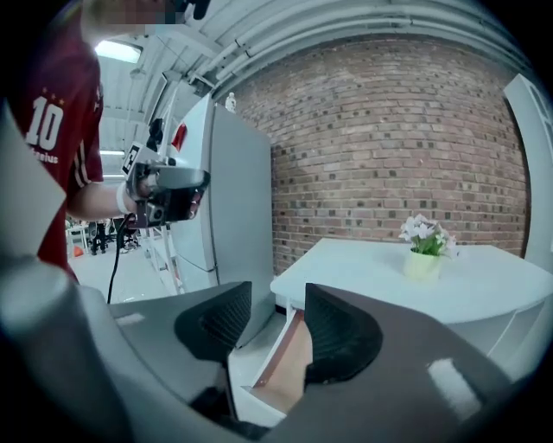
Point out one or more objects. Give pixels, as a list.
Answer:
- drawer (278, 363)

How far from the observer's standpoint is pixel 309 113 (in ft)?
2.541

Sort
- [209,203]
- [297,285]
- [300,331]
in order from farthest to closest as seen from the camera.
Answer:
[209,203] → [300,331] → [297,285]

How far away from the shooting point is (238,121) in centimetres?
60.3

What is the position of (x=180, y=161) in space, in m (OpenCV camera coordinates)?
(-0.526, -0.308, 0.565)

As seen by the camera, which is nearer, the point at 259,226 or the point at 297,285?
the point at 297,285

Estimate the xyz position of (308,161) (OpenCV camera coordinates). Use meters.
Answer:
(0.203, -0.391, 0.828)

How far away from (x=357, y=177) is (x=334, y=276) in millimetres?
604

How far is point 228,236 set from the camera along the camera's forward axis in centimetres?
60.9

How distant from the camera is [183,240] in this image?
1.982 ft

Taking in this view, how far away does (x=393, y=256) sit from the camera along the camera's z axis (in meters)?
0.434

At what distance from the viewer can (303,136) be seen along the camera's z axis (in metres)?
0.823

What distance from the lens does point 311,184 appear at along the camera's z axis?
0.838 m

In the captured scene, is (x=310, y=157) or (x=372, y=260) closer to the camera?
(x=372, y=260)

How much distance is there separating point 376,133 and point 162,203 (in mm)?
996

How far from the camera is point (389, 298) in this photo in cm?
22.1

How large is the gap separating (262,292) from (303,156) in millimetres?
1009

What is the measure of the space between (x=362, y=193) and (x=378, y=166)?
0.183 m
